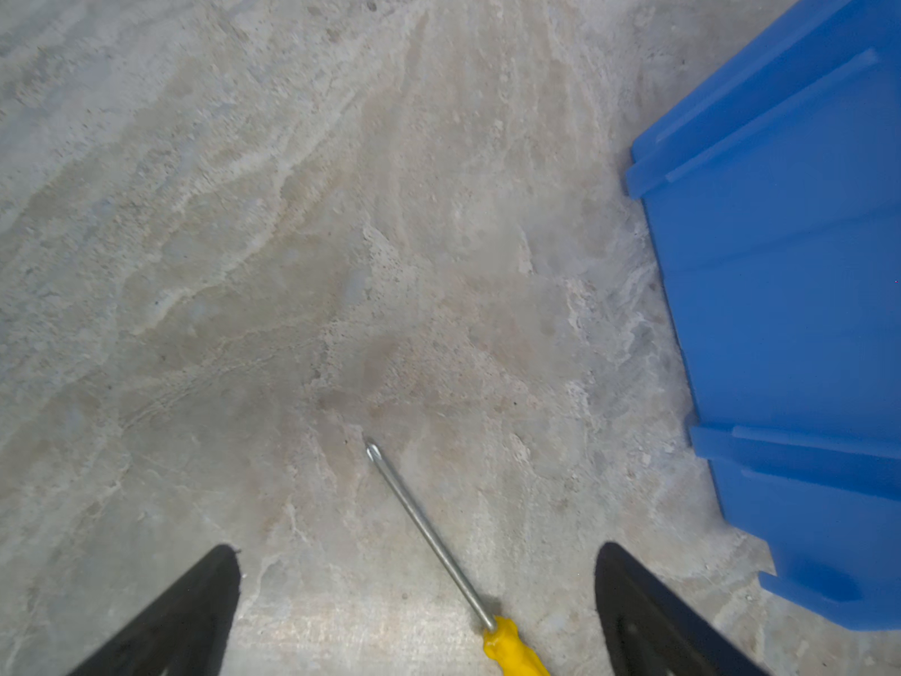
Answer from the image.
Across and up/down, how far is the blue bin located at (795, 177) from where the TCP is pointing? [mm] A rough figure will do. Write numbers in words.
Answer:
right one hundred forty millimetres / up seventy-seven millimetres
How far forward until the jaws are level with the blue bin? [mm] A rough figure will do. Write numbers in words.
Answer:
eighty-seven millimetres
Robot self-check: advance 70 millimetres in gripper direction; still short of the screwdriver?
Answer:
no
Sideways, where's the screwdriver compared to the fingertips? [mm] A rough figure will do. Write numbers in words.
Answer:
right thirty-eight millimetres
in my own camera frame should I move up or down so I'm pointing straight at the screwdriver
Answer:
down
